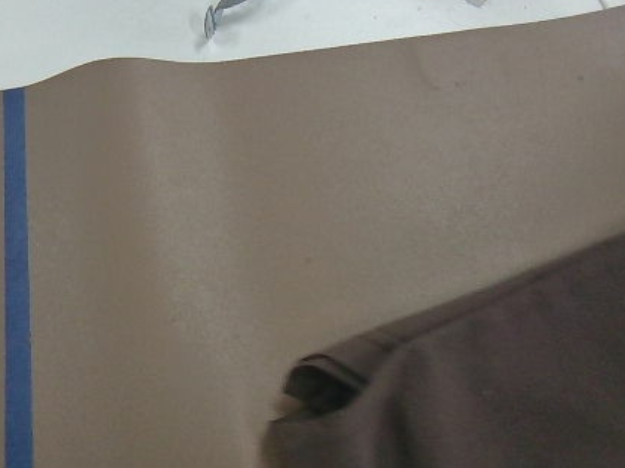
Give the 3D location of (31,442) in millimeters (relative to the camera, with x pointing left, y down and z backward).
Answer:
(103, 77, -249)

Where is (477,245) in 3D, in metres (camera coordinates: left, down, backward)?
(-0.072, 0.005, -0.304)

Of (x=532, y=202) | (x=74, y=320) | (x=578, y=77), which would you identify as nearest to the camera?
(x=74, y=320)

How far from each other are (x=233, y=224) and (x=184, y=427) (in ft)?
0.292

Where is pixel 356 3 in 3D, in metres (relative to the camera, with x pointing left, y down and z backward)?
(-0.033, -0.173, -0.519)

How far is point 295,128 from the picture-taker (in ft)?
1.074

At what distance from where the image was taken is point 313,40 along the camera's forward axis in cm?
49.8

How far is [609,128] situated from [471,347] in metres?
0.139

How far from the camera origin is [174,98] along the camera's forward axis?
1.083 feet

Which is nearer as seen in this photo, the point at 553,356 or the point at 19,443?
the point at 19,443

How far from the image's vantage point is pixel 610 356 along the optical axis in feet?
0.929

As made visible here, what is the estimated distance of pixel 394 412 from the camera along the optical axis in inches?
10.45

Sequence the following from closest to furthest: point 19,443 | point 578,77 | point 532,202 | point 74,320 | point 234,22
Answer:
point 19,443 → point 74,320 → point 532,202 → point 578,77 → point 234,22

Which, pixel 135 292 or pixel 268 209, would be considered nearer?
pixel 135 292

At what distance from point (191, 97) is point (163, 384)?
14.2 centimetres

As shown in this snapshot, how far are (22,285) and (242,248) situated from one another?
0.301 ft

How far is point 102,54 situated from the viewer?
1.565 ft

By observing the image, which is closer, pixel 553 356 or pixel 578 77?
pixel 553 356

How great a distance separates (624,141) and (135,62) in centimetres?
24.0

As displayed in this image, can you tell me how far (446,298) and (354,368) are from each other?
50 mm

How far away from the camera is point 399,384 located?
271 mm

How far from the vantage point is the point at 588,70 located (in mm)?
358

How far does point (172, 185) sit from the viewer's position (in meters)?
0.307
